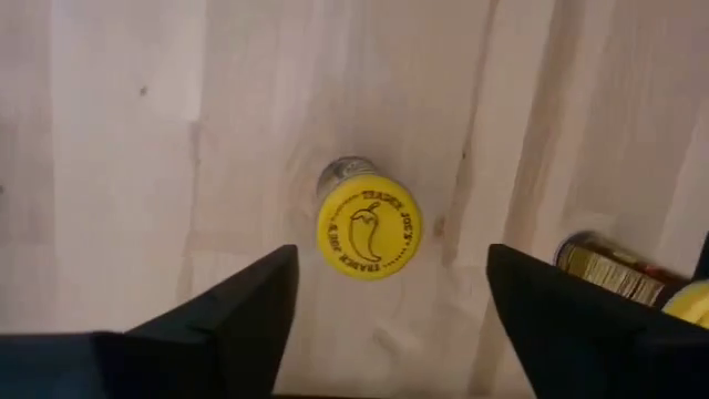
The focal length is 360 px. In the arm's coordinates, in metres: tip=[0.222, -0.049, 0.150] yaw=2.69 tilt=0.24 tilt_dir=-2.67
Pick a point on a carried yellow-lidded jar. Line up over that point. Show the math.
Carried yellow-lidded jar: at (370, 214)
Going straight down, the gripper lands at: (365, 229)
Offset right in the image ≈ 0.002 m
Offset up in the image ≈ 0.007 m
Image right, in the arm's axes = (cos(yaw), sin(yaw)) = (cos(2.69), sin(2.69)) = (-0.900, 0.436)
Image up, in the arm's axes = (-sin(yaw), cos(yaw)) = (-0.436, -0.900)
Move = offset right × image right + offset up × image up = 0.002 × (-0.900, 0.436) + 0.007 × (-0.436, -0.900) = (-0.005, -0.005) m
New position = tip + move = (0.222, -0.049) + (-0.005, -0.005) = (0.217, -0.054) m
Length of the move = √((-0.005)² + (-0.005)²) = 0.007 m
Lined up before moving (within 0.02 m)? 0.007 < 0.02, so yes
